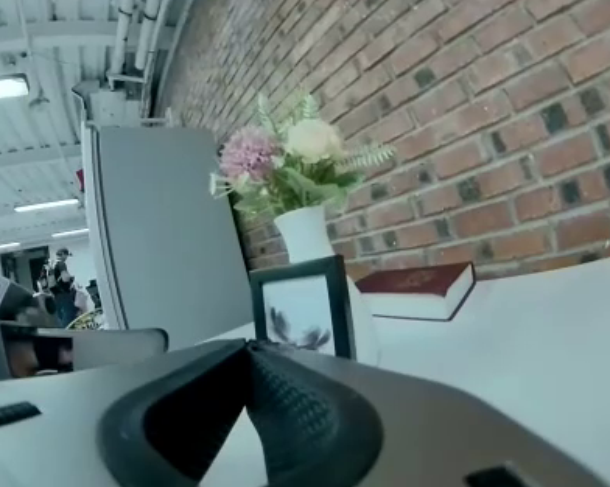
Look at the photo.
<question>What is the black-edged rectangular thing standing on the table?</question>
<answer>It is a picture frame.</answer>
<question>Which one is closer up, the point at (171, 64) or the point at (394, 28)?</question>
<answer>the point at (394, 28)</answer>
<question>Could you estimate how far the dark red book at (417, 287) is from the camera? (Unit: cm)</question>
<answer>39.2 centimetres</answer>
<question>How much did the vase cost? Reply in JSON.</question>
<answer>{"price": null, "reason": "can't tell from the photo"}</answer>
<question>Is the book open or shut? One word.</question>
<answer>Shut</answer>
